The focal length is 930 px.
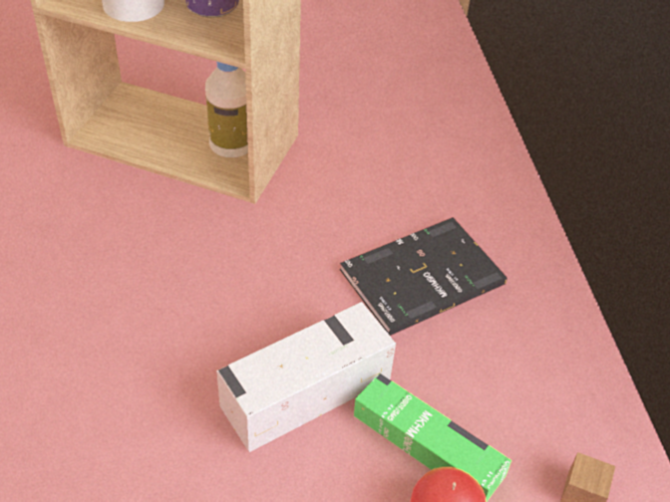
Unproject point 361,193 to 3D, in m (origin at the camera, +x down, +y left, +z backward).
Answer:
(-0.078, -0.036, -1.270)

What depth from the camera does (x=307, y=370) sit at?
0.987 meters

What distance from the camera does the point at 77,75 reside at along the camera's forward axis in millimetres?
1272

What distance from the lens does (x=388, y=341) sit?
1017 millimetres

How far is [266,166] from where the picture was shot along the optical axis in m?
1.248

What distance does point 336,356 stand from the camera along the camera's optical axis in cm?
100.1

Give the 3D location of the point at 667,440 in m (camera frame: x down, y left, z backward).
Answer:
(0.332, -0.581, -1.641)

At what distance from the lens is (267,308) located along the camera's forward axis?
1.130 m

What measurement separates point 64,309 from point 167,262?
0.139 m

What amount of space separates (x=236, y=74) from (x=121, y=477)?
0.537 meters

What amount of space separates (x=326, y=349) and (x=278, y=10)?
41.1cm

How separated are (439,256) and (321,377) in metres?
0.279

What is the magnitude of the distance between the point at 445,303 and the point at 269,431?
0.278m

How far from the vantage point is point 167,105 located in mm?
1366

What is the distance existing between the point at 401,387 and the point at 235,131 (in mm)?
446

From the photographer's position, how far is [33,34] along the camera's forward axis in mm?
1480

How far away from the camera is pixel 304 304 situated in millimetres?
1137

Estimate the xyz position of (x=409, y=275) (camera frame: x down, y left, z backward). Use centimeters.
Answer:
(3.0, -9.2, -115.9)
